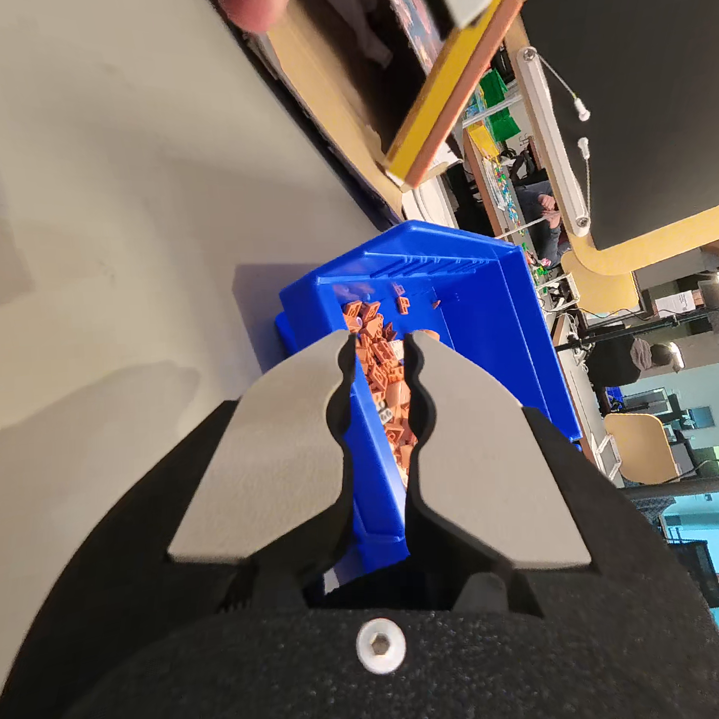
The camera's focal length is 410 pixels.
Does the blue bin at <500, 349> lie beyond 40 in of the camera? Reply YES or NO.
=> NO
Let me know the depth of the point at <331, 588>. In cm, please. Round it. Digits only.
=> 22
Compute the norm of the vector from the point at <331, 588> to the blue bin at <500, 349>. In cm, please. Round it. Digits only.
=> 30
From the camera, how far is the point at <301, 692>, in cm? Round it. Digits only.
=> 5
